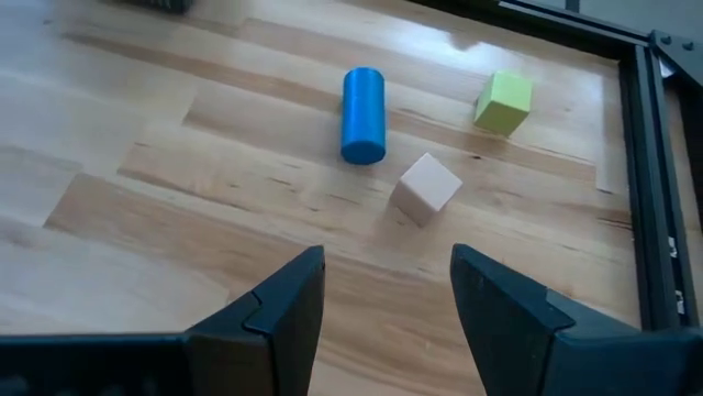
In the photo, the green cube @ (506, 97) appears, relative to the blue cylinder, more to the right.
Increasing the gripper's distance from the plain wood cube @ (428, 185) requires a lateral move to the left.
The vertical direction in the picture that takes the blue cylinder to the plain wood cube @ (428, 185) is down.
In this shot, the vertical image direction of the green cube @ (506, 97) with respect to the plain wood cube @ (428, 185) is up.
